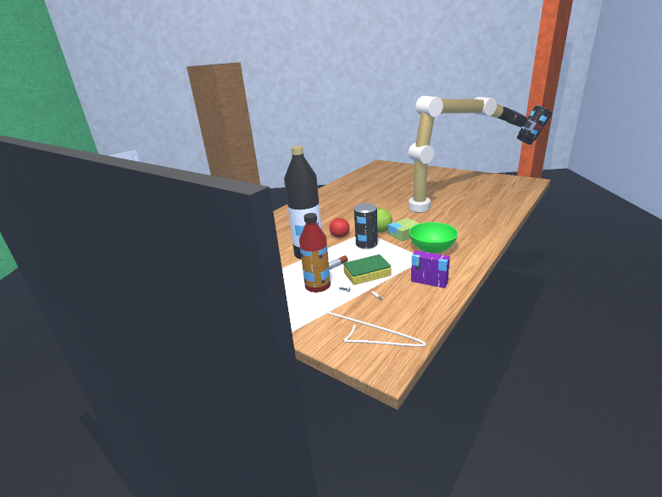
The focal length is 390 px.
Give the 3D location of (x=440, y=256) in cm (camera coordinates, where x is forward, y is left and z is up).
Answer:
(93.4, -26.2, -1.9)

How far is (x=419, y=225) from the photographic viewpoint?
1.156 meters

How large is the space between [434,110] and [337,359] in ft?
2.787

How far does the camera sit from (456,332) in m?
1.998

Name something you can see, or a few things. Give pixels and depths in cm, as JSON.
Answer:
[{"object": "box", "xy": [430, 269], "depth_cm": 94.1}, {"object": "bowl", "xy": [433, 236], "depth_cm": 116.1}, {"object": "can", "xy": [365, 226], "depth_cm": 111.5}, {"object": "jar", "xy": [537, 118], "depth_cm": 144.9}]

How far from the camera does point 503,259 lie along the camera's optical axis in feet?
8.538

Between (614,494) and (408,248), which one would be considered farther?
(614,494)

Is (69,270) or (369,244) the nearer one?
(69,270)

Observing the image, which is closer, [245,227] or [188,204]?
[245,227]

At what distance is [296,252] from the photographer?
1.129m

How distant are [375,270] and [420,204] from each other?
455 millimetres

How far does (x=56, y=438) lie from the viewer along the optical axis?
1.621 metres

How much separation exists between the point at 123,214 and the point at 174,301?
0.109 m

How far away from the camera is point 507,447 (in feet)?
4.698

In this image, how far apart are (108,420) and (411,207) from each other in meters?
1.096

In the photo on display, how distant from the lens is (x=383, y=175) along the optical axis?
1.755 meters

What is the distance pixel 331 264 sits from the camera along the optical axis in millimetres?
1058

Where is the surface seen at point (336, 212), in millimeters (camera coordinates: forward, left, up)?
(1420, -23, 131)
